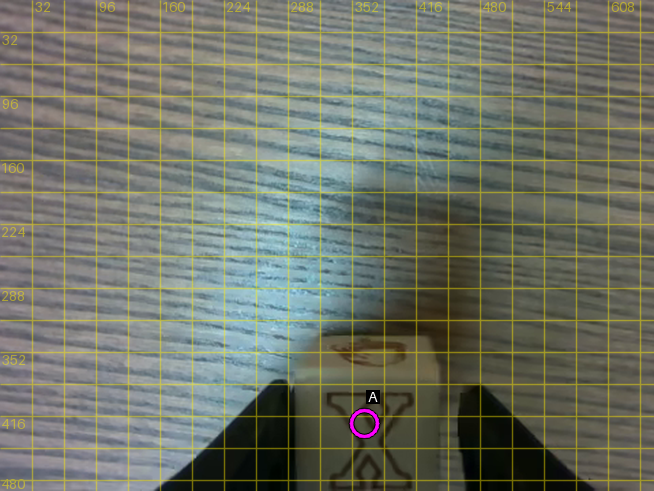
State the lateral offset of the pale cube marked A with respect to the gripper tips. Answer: Maybe 4 millimeters left.
